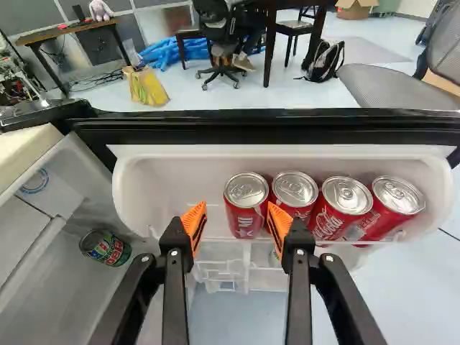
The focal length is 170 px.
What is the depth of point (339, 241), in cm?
22.6
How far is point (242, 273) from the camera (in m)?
0.463
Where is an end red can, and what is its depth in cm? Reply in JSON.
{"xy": [244, 207], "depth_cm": 19.3}
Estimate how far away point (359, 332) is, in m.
0.078
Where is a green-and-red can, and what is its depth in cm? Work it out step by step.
Pixel: (106, 248)
Endpoints: (99, 261), (112, 232)
Apparent size = sqrt((112 - 99)**2 + (261 - 232)**2) = 32 px
Real size ~ 7.0 cm
Distance from the camera = focal length * real size / apparent size = 170 * 7.0 / 32 = 37.2 cm
